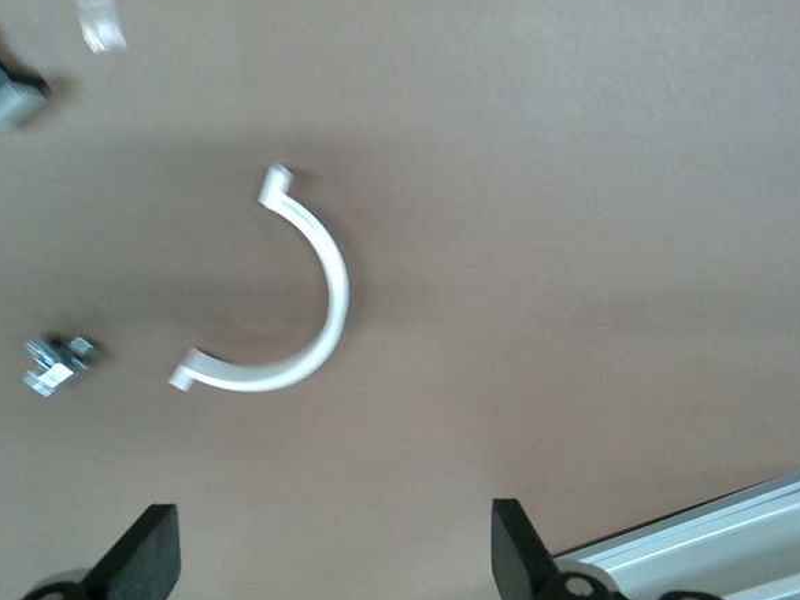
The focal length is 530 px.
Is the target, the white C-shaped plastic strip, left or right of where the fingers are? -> left
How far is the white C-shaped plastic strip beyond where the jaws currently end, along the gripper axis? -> 10.4 inches
